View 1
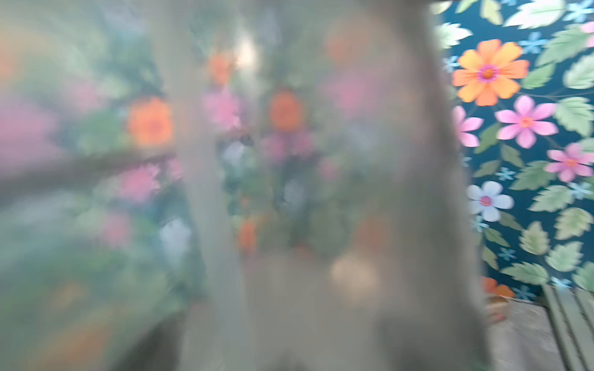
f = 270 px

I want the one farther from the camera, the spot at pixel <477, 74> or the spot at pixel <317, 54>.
It would be the spot at pixel <477, 74>.
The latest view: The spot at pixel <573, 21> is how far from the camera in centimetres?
It's roughly 41.1 cm from the lens.
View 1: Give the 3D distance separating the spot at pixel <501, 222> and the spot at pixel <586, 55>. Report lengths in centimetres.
It's about 29.3 cm.
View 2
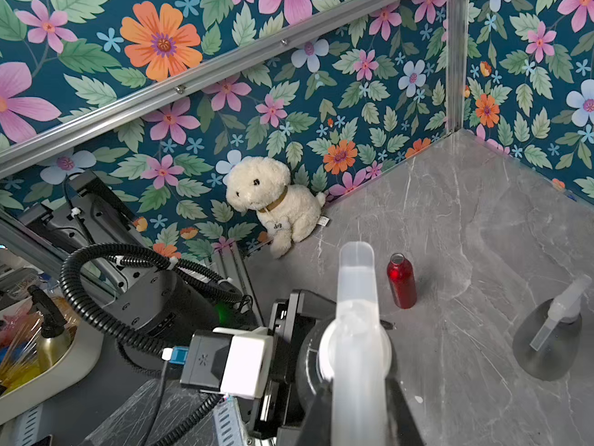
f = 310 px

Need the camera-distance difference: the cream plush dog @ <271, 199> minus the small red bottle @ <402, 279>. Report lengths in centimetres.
Close to 20.5 cm.
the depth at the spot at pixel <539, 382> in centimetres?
It's roughly 41.9 cm from the lens.
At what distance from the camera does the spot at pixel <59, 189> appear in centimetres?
It's 67.0 cm away.
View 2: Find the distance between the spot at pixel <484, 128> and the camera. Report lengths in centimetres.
It's about 77.1 cm away.
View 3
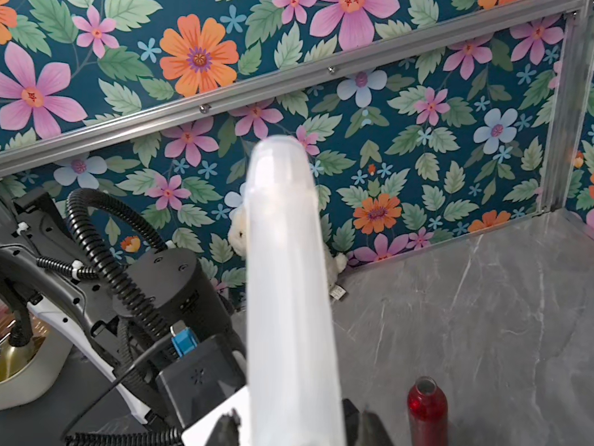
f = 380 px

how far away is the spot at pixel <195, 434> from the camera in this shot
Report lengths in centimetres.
It's 15.2 cm away.
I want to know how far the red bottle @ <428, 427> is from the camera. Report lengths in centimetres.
Roughly 46.3 cm.
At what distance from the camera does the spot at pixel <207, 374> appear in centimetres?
Close to 16.3 cm.
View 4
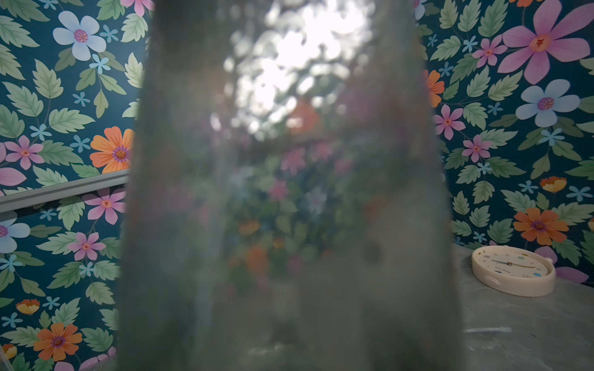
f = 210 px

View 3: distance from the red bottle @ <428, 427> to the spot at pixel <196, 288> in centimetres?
They're about 36.0 cm apart.
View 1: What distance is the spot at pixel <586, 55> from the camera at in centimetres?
41.5 cm or so.
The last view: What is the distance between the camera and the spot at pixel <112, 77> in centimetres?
I'd say 47.7 cm.
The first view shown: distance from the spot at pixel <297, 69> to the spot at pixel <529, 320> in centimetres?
My estimate is 64.1 cm.
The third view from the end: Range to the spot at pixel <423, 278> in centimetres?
59.9 cm from the camera.
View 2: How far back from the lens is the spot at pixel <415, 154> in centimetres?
Around 86.3 cm.
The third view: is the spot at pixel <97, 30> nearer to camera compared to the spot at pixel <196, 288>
nope
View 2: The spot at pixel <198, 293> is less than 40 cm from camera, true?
yep
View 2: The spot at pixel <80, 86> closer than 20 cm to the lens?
nope
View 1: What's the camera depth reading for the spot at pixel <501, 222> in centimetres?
The depth is 54.5 cm.
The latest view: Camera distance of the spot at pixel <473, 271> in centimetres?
About 47.7 cm.
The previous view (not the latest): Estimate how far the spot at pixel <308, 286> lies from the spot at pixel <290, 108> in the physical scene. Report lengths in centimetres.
Around 59.3 cm, point to point.
